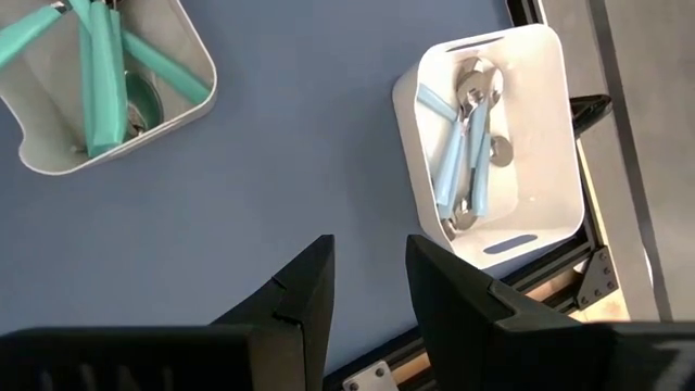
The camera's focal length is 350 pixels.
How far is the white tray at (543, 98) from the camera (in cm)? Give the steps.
Real size ~ 15.3 cm
Opposite edges: (408, 173), (573, 138)
Apparent size = sqrt((573 - 408)**2 + (173 - 138)**2) = 169 px
Distance = focal length * real size / apparent size = 350 * 15.3 / 169 = 31.7 cm
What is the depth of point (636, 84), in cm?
143.6
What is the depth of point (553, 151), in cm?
34.1
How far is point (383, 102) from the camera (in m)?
0.360
